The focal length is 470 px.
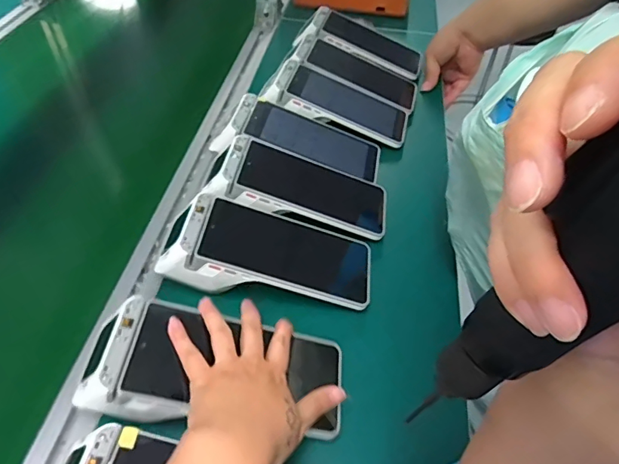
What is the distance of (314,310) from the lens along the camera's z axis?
0.440 metres

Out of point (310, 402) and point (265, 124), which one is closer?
point (310, 402)

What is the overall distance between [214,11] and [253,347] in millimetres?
1609

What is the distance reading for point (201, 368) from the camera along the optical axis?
0.344 m

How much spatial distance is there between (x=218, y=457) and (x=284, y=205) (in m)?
0.283

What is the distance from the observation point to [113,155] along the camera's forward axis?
1188 millimetres

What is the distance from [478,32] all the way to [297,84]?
26.6cm

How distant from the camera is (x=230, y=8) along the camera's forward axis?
170.8 centimetres

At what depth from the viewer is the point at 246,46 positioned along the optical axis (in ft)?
2.738

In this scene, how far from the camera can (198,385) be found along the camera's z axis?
0.329 m

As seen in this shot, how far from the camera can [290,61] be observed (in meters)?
0.641

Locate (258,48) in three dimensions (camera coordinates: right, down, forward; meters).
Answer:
(-0.088, -0.318, 0.818)

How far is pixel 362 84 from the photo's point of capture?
0.669 m

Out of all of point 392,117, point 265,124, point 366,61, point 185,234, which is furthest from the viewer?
point 366,61

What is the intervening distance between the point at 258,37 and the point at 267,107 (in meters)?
0.330

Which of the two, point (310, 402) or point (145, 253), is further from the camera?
point (145, 253)

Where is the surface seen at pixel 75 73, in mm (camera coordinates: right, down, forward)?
(-517, -350, 1045)

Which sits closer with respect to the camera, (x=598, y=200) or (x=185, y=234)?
(x=598, y=200)

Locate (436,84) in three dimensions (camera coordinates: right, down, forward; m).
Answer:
(0.197, -0.229, 0.734)

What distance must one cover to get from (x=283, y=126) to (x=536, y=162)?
1.594 ft

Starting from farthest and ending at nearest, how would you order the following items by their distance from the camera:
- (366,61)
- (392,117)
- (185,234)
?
(366,61)
(392,117)
(185,234)

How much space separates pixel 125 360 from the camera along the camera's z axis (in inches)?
13.60

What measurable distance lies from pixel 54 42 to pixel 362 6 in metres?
0.631
